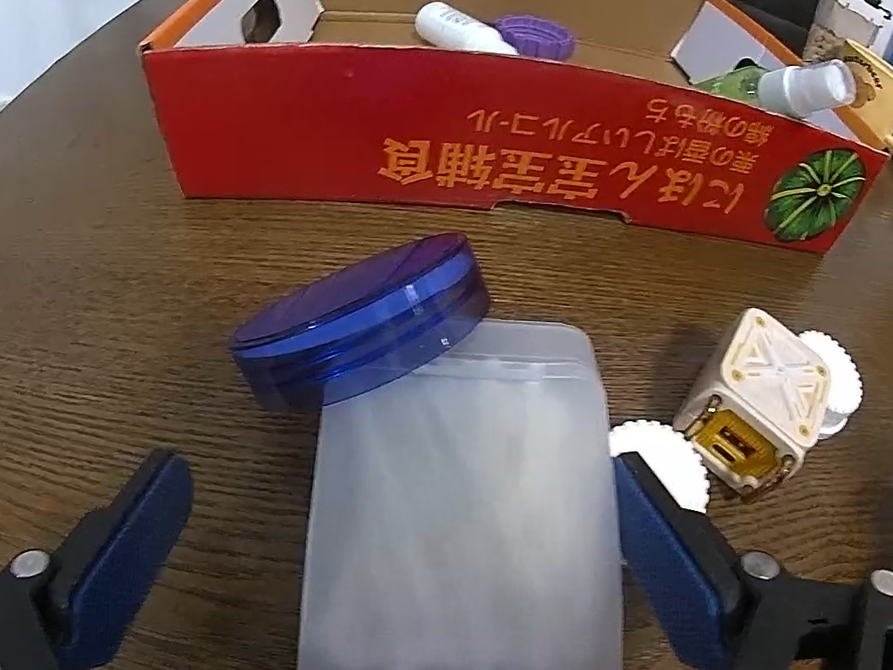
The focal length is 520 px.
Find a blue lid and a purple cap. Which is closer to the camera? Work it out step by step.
Blue lid: pixel (361, 318), depth ~ 10.2 cm
Purple cap: pixel (536, 35), depth ~ 29.2 cm
Compare the depths: 10.2 < 29.2
Closer to the camera: blue lid
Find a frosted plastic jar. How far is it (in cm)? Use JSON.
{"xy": [457, 513], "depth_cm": 9.3}
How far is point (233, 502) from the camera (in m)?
0.13
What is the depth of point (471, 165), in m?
0.19
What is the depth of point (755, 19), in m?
0.35
